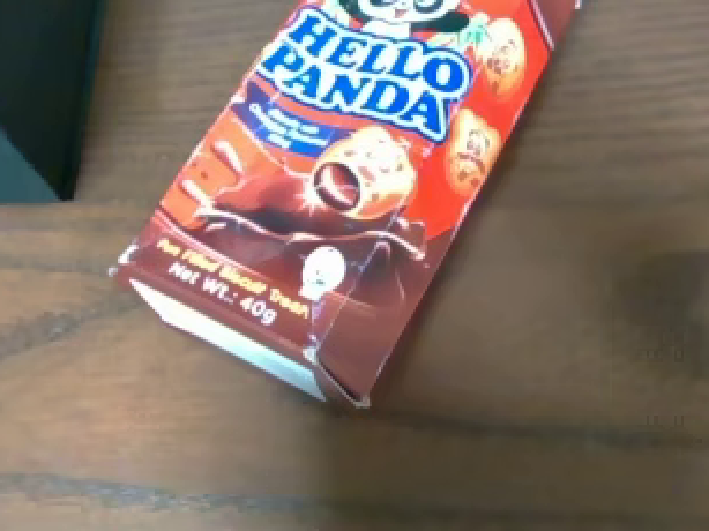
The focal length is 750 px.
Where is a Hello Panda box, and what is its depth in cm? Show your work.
Location: (352, 132)
Edge pixels: (253, 69), (481, 191)
Apparent size = sqrt((481 - 253)^2 + (191 - 69)^2) = 259 px
True size: about 6.9 cm
Distance = focal length * true size / apparent size = 750 * 6.9 / 259 = 20.0 cm
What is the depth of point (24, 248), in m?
0.232
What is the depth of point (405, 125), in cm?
18.6
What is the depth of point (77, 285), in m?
0.226
